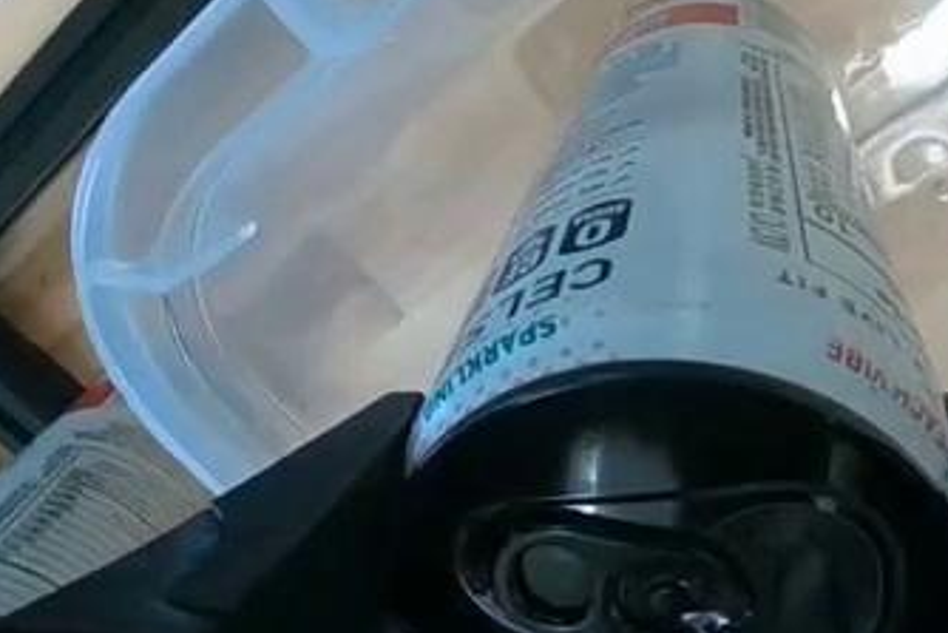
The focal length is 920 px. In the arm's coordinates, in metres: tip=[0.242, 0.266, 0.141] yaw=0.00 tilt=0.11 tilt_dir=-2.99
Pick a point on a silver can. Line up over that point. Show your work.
Silver can: at (711, 265)
Going straight down, the gripper lands at: (674, 433)
Gap right in the picture ≈ 0.003 m
Gap up in the picture ≈ 0.026 m
Picture right, in the arm's axes = (cos(yaw), sin(yaw)) = (cos(0.00), sin(0.00)) = (1.000, 0.000)
Picture up, in the arm's axes = (-sin(yaw), cos(yaw)) = (0.000, 1.000)
Move = gap right · picture right + gap up · picture up = 0.003 · (1.000, 0.000) + 0.026 · (0.000, 1.000) = (0.003, 0.026) m
New position = tip + move = (0.242, 0.266) + (0.003, 0.026) = (0.245, 0.292) m
Length of the move = √(0.003² + 0.026²) = 0.026 m
Already lined up (within 0.02 m)? 0.026 ≥ 0.02, so no
